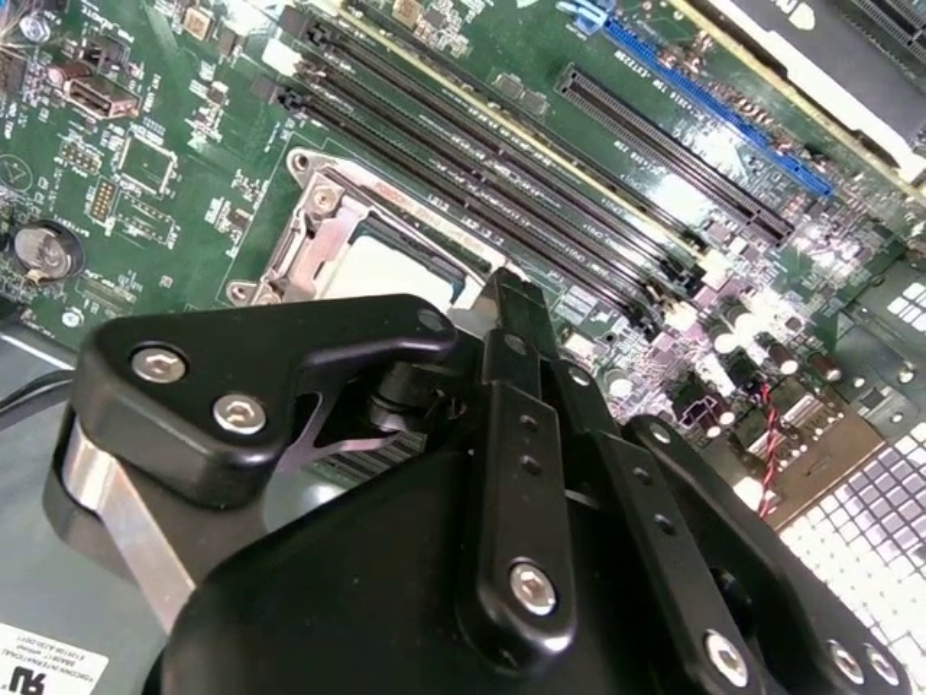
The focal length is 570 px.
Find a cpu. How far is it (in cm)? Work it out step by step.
Pixel: (392, 268)
Endpoints: (332, 265), (442, 278)
Apparent size = √((442 - 332)² + (278 - 265)²) = 111 px
Real size ≈ 3.8 cm
Distance from the camera = focal length · real size / apparent size = 570 · 3.8 / 111 = 19.5 cm
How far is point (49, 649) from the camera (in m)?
0.154
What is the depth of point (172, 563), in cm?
6.5
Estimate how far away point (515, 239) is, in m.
0.195
